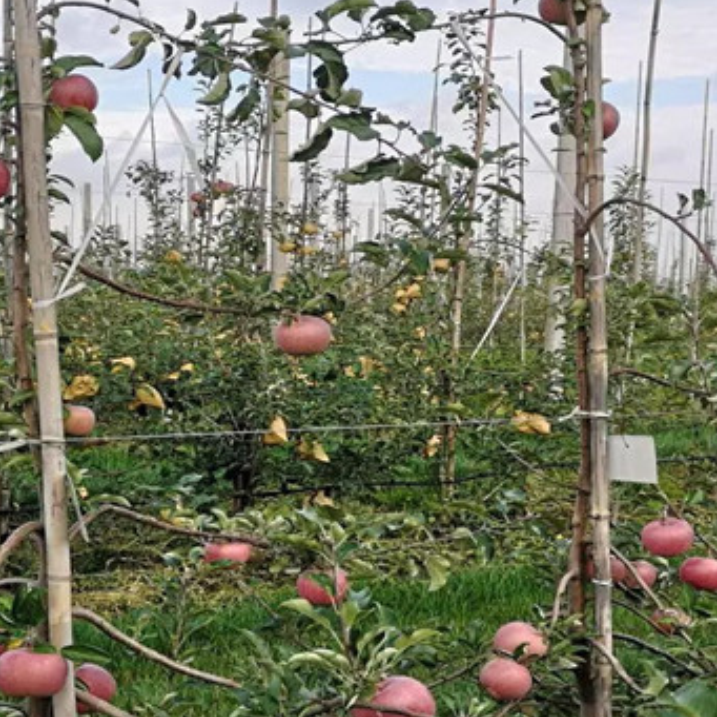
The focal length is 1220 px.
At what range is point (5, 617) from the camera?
180cm

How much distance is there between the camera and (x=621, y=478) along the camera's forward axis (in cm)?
207

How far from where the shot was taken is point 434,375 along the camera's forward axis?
559 centimetres

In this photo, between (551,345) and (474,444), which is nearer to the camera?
(474,444)

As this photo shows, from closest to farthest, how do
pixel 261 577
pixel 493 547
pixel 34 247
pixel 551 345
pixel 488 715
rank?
pixel 34 247
pixel 488 715
pixel 493 547
pixel 261 577
pixel 551 345

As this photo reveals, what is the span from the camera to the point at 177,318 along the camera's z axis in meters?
5.97

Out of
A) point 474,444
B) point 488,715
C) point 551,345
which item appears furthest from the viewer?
point 551,345

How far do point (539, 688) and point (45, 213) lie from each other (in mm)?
1299

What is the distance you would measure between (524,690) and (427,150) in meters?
0.82

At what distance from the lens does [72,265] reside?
4.79 ft

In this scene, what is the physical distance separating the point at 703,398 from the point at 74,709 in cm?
113

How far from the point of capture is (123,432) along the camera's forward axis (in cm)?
563

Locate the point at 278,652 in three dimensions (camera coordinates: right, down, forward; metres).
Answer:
(-0.13, 0.46, 1.89)

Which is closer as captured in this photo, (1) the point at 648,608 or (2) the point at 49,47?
(2) the point at 49,47

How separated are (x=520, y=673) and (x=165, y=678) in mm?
1589

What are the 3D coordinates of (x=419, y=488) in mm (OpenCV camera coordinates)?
(278, 602, 5606)

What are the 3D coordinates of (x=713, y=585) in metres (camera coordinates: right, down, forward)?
(0.64, 0.41, 2.22)

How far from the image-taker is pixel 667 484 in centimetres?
567

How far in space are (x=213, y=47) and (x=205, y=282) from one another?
3903 mm

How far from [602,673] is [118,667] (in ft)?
6.03

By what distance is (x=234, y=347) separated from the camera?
5587 millimetres

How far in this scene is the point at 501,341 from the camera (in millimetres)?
9931

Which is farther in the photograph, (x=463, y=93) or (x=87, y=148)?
(x=463, y=93)
